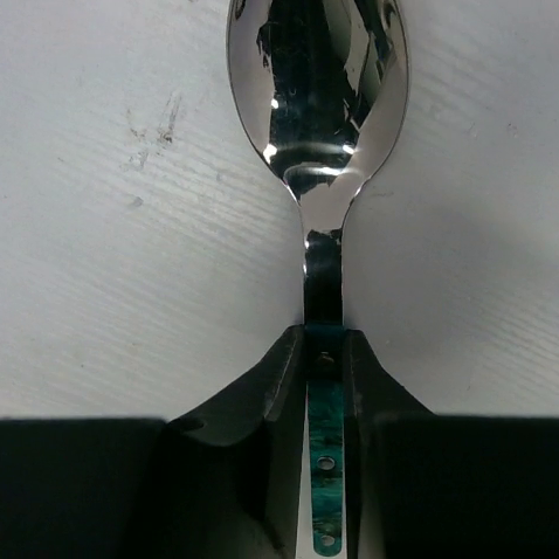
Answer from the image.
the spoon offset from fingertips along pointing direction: 2.2 centimetres
